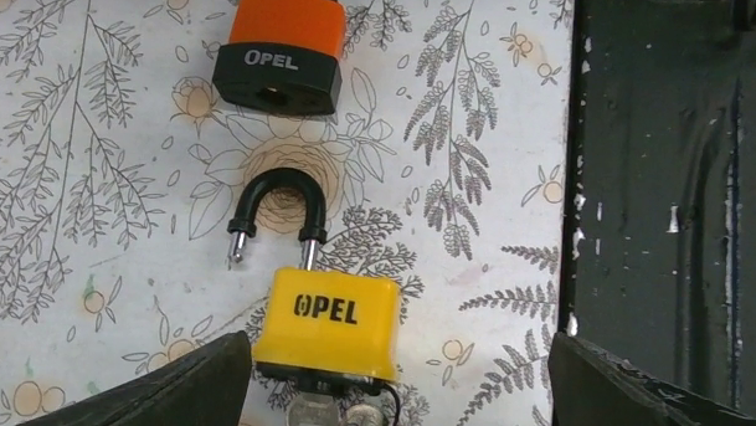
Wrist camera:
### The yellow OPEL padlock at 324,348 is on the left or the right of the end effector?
Left

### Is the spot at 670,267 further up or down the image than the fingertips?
Up

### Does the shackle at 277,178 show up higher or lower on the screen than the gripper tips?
Higher

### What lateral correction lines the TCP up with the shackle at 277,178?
4.7cm to the left

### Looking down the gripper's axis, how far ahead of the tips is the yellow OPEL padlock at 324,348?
1.2cm

